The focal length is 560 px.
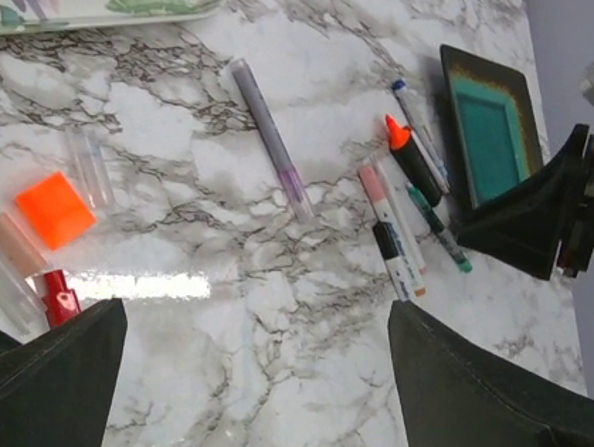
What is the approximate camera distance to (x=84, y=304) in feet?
0.90

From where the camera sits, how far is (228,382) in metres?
0.33

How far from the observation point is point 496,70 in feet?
2.14

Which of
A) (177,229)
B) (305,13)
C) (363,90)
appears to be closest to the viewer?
(177,229)

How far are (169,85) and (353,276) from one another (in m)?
0.20

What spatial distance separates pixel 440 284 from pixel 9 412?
0.47m

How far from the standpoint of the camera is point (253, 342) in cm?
34.7

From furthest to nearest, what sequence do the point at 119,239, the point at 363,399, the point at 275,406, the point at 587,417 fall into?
the point at 363,399 > the point at 275,406 > the point at 119,239 > the point at 587,417

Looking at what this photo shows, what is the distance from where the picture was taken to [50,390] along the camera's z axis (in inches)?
3.92

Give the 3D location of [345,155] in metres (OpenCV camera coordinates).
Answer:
(0.039, -0.055, 0.453)

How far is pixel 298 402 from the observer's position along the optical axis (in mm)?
364

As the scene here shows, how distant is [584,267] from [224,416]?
11.27 inches

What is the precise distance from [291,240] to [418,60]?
28.7 centimetres

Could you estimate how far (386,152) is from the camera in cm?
49.8

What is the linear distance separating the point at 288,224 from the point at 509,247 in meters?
0.19

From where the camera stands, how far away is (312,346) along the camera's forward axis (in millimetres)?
384

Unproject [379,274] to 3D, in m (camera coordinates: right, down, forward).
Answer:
(0.067, 0.042, 0.455)

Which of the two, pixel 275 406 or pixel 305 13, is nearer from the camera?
pixel 275 406

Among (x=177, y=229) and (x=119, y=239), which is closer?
(x=119, y=239)

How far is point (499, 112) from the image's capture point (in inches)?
26.22

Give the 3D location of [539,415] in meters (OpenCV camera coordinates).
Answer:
(0.032, 0.025, 0.072)

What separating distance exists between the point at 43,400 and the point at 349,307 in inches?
13.22
